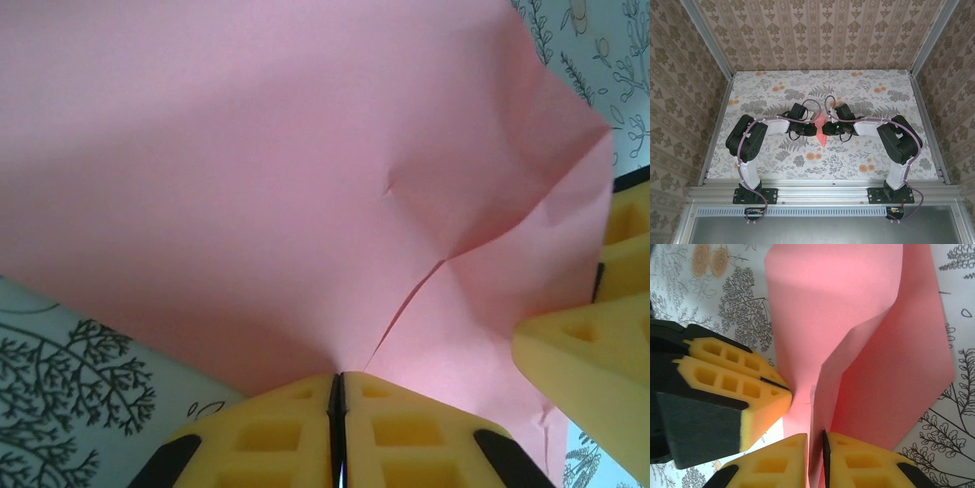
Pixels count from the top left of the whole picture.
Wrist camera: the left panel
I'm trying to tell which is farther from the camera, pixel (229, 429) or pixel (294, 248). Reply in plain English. Of pixel (229, 429) and pixel (294, 248), the one farther from the camera is pixel (294, 248).
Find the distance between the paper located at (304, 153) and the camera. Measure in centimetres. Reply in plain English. The range from the camera to the paper located at (304, 153) is 8.9 centimeters.
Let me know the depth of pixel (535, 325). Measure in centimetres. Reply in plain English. The distance from the camera to pixel (535, 325) is 8.5 centimeters.
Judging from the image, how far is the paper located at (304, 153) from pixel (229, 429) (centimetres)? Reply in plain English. The vector from the paper located at (304, 153) to pixel (229, 429) has a length of 5.7 centimeters.
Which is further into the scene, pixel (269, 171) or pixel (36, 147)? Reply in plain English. For pixel (269, 171) versus pixel (36, 147), the deeper object is pixel (269, 171).
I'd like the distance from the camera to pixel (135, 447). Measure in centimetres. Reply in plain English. Pixel (135, 447) has a depth from the camera of 7.4 centimeters.
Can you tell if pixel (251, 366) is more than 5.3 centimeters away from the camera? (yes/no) yes
